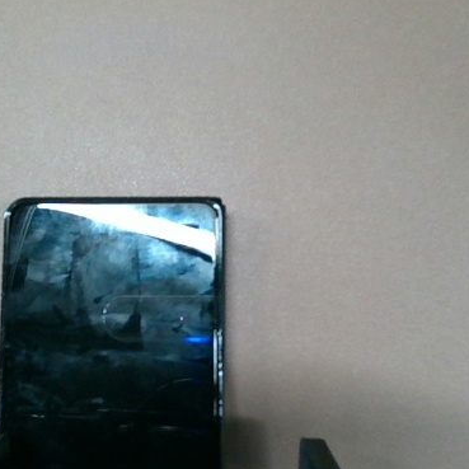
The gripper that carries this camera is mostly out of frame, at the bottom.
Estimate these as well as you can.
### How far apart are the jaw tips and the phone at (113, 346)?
3.9 centimetres

